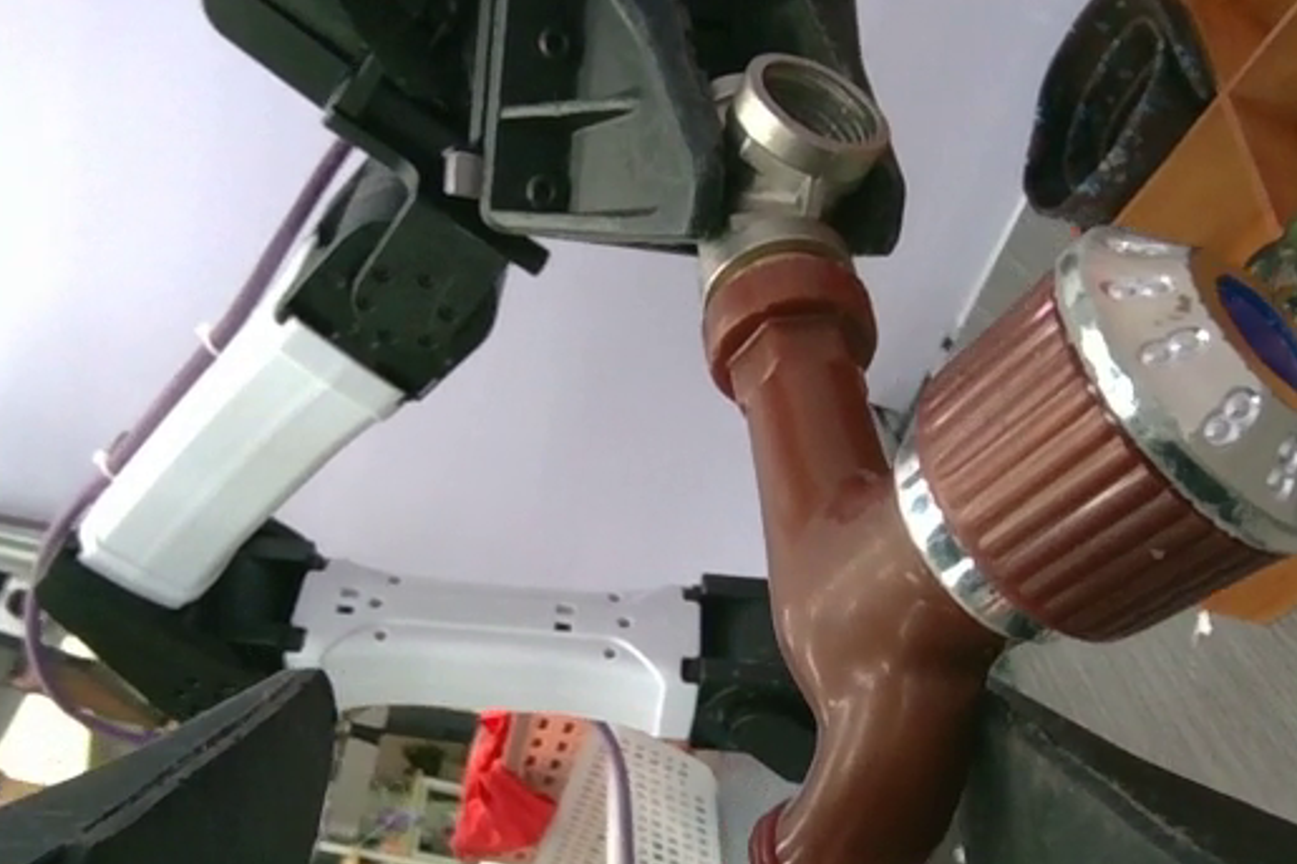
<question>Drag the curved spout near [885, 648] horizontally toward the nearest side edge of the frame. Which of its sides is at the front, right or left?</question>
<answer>right</answer>
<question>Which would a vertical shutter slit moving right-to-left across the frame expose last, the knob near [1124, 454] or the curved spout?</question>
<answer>the curved spout</answer>
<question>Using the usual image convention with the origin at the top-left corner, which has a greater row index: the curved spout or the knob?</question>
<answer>the curved spout</answer>
